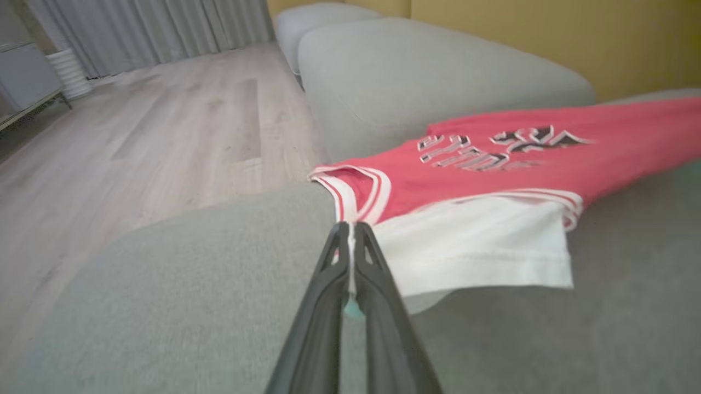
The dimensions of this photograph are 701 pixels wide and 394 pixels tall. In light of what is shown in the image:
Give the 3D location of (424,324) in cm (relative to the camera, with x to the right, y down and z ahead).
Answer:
(4.7, 7.4, 16.9)

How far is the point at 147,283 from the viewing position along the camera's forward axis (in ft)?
0.765

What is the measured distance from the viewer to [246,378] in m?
0.160

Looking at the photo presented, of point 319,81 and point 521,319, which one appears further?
point 319,81

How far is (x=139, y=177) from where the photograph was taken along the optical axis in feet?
3.544

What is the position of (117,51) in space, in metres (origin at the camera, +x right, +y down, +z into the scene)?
(-2.393, -1.625, 2.620)

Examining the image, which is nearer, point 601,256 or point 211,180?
point 601,256

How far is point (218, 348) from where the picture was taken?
0.580ft

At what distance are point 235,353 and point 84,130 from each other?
2.176 metres

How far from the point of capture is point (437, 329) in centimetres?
16.6

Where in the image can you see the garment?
(492,170)

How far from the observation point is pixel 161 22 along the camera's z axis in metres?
2.598

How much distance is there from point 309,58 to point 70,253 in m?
1.025

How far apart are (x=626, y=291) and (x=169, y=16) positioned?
3721mm

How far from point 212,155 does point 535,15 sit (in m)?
1.230

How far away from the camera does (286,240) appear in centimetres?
24.5

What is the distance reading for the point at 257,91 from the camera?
68.00 inches

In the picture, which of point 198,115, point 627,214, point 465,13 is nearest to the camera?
point 627,214
